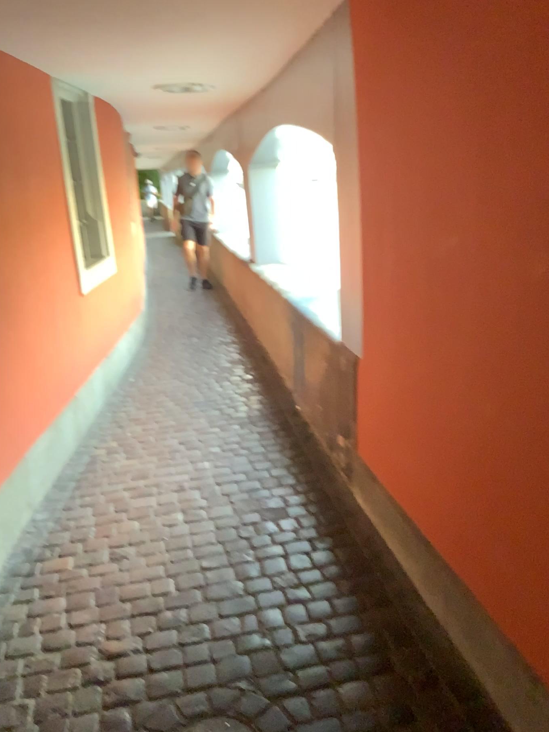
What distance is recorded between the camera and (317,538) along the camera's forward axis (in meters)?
2.55

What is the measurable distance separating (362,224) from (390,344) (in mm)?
495

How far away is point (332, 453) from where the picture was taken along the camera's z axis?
3184mm

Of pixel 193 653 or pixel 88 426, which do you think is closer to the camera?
pixel 193 653

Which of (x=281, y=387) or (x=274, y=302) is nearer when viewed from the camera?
(x=281, y=387)

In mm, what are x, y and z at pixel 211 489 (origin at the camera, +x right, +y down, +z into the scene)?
(-290, 573, 3004)

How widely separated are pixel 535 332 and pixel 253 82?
10.7 ft

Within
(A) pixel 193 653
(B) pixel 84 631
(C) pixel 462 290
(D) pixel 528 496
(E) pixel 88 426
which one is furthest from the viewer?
(E) pixel 88 426

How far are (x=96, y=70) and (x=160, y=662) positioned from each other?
9.63ft

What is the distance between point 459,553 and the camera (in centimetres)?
189

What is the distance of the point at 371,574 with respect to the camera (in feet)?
7.57

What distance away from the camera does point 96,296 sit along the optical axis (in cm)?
427

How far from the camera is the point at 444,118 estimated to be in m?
1.67

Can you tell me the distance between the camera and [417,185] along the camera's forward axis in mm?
1890

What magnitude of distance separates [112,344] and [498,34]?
380cm

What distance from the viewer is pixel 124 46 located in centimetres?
282

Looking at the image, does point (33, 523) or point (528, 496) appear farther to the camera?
point (33, 523)

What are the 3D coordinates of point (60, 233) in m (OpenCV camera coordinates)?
(-1.17, -0.73, 3.56)

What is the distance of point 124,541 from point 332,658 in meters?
1.06

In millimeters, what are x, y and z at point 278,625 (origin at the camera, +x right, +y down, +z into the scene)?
(12, 829, 2079)

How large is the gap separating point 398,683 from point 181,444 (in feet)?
6.46

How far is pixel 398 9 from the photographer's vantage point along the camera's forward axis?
6.12 ft

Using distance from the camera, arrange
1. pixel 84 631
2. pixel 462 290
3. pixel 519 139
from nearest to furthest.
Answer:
1. pixel 519 139
2. pixel 462 290
3. pixel 84 631
